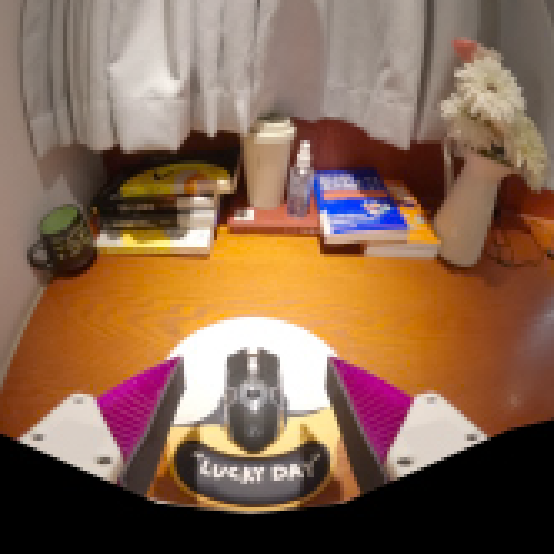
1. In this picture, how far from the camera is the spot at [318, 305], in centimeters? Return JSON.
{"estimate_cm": 41.8}
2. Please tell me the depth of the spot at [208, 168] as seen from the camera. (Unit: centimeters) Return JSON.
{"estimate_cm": 49.5}
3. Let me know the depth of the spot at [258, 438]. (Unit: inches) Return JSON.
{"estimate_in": 10.2}
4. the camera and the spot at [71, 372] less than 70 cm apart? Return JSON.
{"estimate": true}
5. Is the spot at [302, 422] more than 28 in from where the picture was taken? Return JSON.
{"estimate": false}
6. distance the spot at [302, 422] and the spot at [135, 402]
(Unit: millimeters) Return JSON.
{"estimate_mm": 239}
